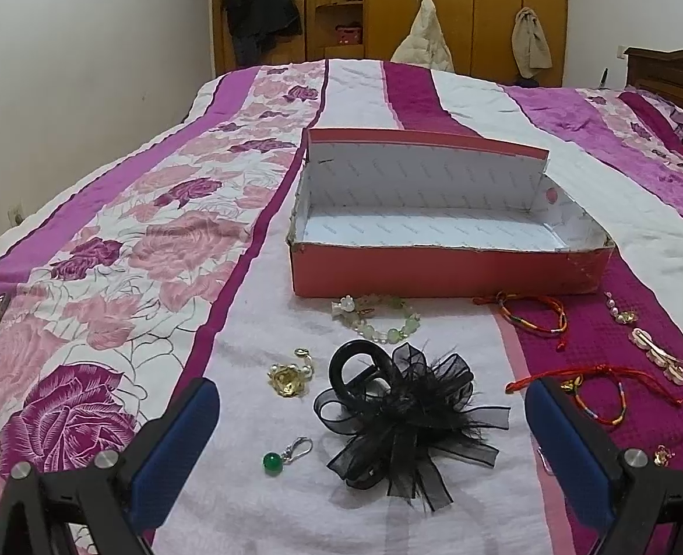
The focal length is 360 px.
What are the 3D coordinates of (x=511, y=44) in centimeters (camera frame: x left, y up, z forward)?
(-124.0, 177.5, 205.1)

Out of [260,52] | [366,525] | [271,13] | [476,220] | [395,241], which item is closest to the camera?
[366,525]

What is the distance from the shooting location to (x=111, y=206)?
425 millimetres

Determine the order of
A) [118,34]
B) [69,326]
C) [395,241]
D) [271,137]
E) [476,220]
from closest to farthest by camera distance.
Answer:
[69,326] → [395,241] → [476,220] → [271,137] → [118,34]

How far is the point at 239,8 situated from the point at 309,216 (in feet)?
10.10

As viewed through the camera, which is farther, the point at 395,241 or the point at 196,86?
the point at 196,86

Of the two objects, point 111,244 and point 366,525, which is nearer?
point 366,525

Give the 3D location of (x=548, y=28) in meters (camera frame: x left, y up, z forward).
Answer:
(-1.544, 1.939, 1.915)

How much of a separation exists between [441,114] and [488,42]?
1858mm

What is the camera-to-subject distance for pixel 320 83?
1.07 metres

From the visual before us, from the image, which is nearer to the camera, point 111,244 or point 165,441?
point 165,441

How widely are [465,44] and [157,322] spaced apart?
2756mm

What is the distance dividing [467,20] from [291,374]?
279.1 cm

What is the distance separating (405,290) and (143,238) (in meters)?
0.28

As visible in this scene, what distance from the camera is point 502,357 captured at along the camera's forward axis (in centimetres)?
20.9

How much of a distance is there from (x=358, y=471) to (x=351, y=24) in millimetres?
3157

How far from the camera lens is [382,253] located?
0.779ft

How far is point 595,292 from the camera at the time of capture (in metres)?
0.26

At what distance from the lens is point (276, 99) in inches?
39.74

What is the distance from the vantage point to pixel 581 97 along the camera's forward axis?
1.10 m

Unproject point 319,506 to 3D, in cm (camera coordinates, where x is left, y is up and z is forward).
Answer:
(1.2, -10.6, 14.2)

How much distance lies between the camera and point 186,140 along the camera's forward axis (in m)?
0.71

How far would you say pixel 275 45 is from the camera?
8.544ft
